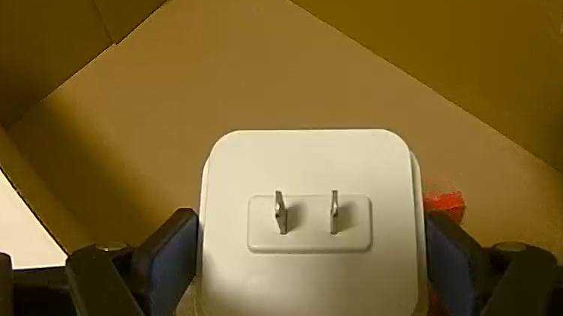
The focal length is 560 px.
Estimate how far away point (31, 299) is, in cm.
8.5
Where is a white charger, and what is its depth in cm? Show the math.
Position in the image: (313, 261)
Edges: (199, 241), (424, 241)
Span in the image = 424 - 199 = 225 px
Physical span ~ 5.5 cm
Depth = focal length * physical span / span in the image = 560 * 5.5 / 225 = 13.7 cm
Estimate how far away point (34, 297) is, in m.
0.085
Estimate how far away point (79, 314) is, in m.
0.075
